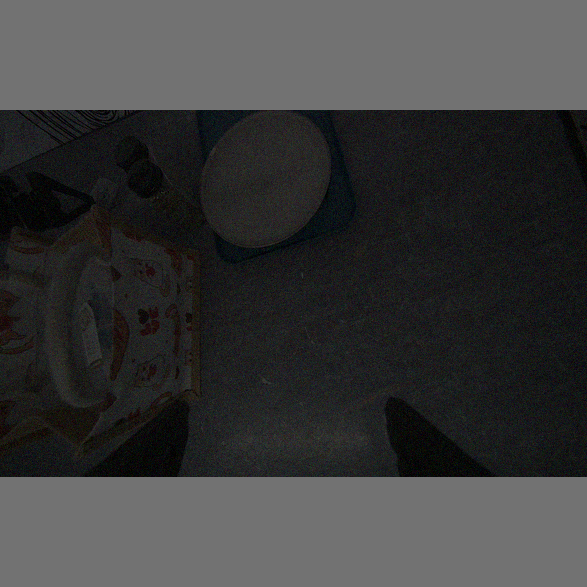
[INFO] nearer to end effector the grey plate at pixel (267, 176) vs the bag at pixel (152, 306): bag
